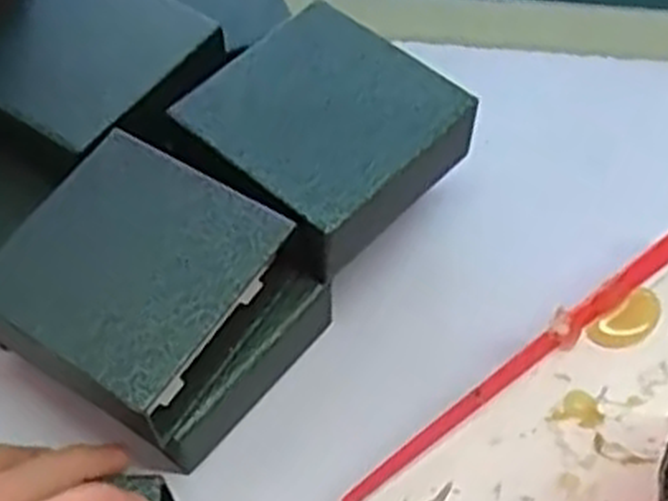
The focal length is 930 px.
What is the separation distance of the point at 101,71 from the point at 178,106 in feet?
0.13

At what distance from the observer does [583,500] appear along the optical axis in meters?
0.35

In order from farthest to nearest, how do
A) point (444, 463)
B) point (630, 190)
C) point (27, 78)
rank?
point (630, 190) → point (27, 78) → point (444, 463)

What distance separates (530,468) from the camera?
35.8cm

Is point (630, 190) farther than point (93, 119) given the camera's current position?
Yes

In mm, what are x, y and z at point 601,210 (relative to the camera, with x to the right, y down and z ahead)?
(123, -19, 439)

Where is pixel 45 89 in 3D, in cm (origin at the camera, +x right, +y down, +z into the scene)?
(-12.3, -6.8, 38.8)

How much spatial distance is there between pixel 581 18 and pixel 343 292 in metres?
0.21

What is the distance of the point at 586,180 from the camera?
443mm

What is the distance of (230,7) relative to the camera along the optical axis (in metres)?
0.46

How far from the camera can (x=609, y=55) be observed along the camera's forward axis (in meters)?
0.49

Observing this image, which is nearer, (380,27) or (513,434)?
(513,434)

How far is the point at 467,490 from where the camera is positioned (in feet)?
1.17

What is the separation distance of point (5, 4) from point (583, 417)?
0.31 m

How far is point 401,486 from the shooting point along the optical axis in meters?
0.35

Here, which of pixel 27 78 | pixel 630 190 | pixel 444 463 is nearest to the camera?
pixel 444 463

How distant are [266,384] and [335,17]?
160 millimetres

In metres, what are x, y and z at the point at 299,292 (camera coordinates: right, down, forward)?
(-0.014, 0.017, 0.373)

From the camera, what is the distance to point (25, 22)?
1.365 ft

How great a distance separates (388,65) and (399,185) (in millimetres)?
52

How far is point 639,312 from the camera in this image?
38.5 centimetres

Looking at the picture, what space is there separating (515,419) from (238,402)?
10.9cm

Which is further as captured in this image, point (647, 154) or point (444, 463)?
point (647, 154)
